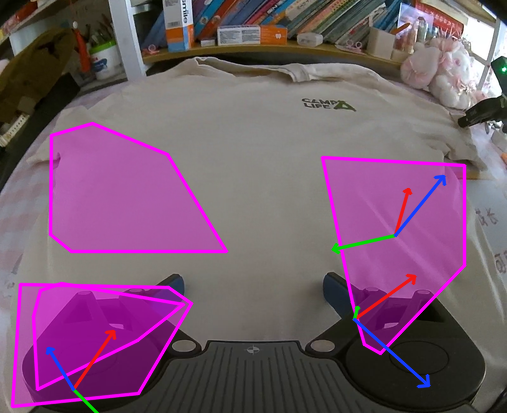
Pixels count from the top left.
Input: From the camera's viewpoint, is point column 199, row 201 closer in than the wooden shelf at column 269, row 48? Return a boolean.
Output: true
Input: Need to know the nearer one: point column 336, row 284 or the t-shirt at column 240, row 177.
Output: point column 336, row 284
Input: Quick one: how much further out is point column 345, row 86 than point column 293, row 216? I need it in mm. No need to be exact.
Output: 160 mm
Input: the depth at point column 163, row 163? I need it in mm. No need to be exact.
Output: 228 mm
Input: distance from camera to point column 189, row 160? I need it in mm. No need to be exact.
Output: 228 mm
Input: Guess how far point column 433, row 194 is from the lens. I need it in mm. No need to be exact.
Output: 199 mm
